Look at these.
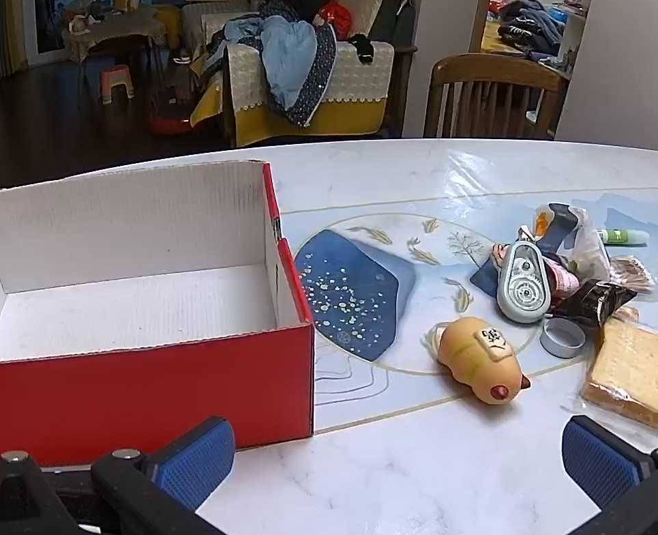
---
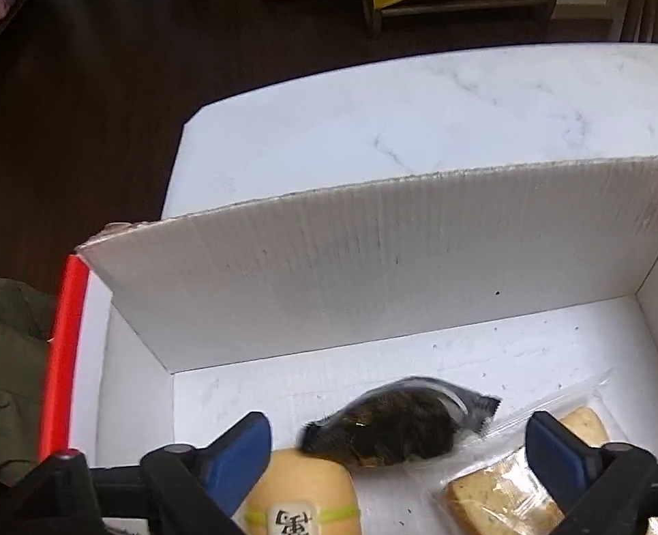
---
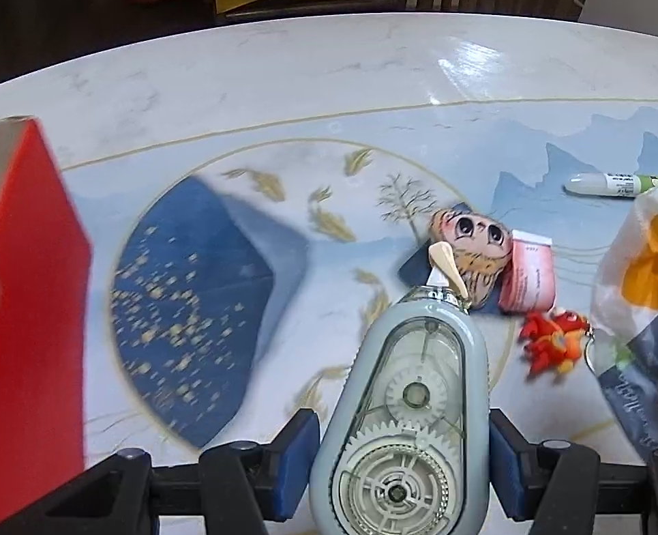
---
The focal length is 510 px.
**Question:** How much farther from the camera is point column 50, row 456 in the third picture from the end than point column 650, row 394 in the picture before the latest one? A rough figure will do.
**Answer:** 7 centimetres

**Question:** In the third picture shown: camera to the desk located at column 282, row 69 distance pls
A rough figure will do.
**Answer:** 44 centimetres

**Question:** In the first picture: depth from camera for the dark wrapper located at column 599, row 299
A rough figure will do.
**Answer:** 41 centimetres

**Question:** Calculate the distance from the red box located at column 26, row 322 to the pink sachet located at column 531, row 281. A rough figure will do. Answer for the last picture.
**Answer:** 26 centimetres

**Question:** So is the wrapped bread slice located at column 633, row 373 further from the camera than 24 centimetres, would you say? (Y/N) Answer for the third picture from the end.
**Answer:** Y

